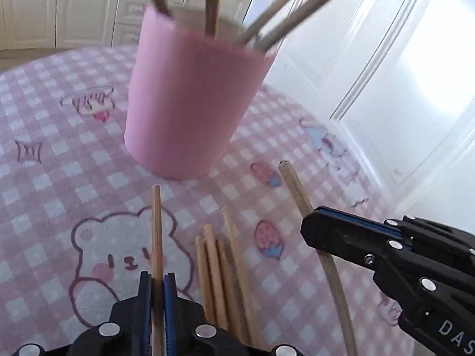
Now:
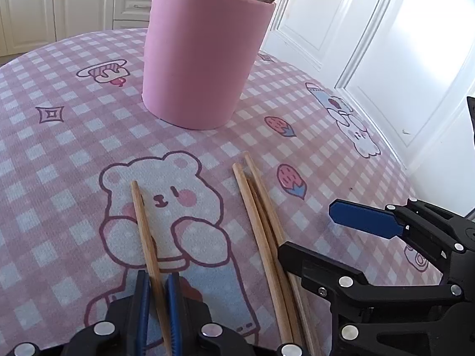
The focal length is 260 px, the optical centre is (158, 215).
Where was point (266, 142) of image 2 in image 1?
[249, 195]
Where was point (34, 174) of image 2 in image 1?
[9, 222]
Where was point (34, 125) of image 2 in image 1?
[11, 163]
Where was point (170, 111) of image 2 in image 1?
[152, 160]
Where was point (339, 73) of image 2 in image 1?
[336, 103]
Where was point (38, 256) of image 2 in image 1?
[12, 311]
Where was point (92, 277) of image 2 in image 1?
[61, 336]
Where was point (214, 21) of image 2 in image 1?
[205, 74]
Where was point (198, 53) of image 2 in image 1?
[184, 107]
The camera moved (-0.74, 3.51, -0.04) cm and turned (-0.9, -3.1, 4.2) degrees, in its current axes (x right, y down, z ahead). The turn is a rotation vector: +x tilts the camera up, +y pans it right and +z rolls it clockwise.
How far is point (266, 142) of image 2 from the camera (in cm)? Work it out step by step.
Same point in image 1: (249, 195)
Lens distortion: too large to triangulate
Estimated depth ≈ 19.4 cm
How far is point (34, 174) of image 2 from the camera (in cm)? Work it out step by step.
Same point in image 1: (9, 222)
Lens distortion: too large to triangulate
Estimated depth ≈ 15.1 cm
